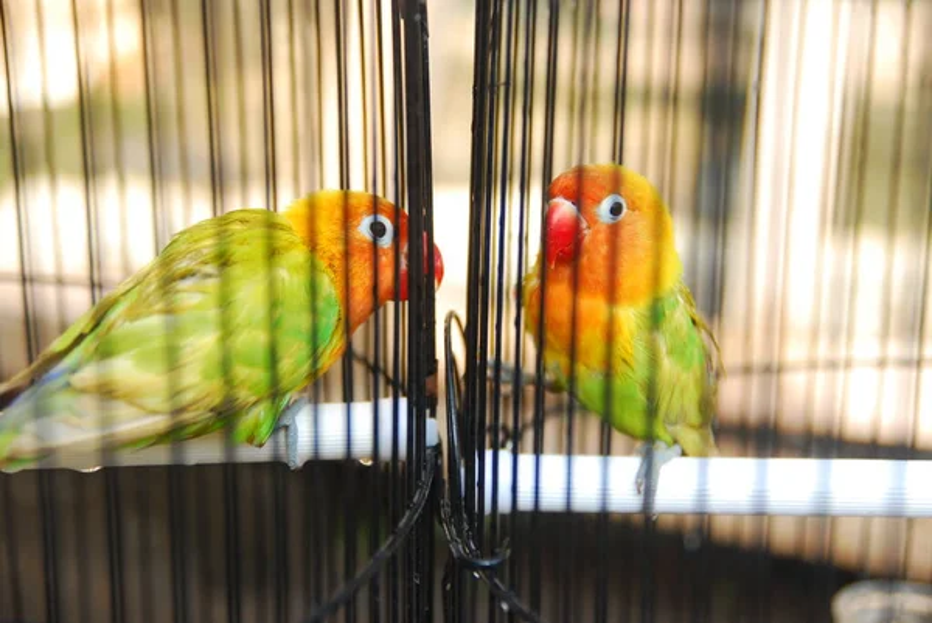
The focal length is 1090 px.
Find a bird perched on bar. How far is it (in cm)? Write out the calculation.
Position in the image: (622, 313)
Edge pixels: (572, 170), (671, 455)
Size in the image = √((671 - 572)² + (455 - 170)²) = 302 px
Real size ≈ 9.1 cm
Depth = focal length × real size / size in the image = 1090 × 9.1 / 302 = 32.8 cm
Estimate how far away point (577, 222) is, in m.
0.320
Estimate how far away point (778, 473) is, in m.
0.293
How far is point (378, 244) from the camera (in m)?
0.325
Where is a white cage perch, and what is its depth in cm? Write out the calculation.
Position in the image: (305, 434)
Edge pixels: (22, 468), (435, 421)
Size in the image = √((435 - 22)² + (468 - 421)²) = 416 px
Real size ≈ 12.2 cm
Depth = focal length × real size / size in the image = 1090 × 12.2 / 416 = 32.0 cm
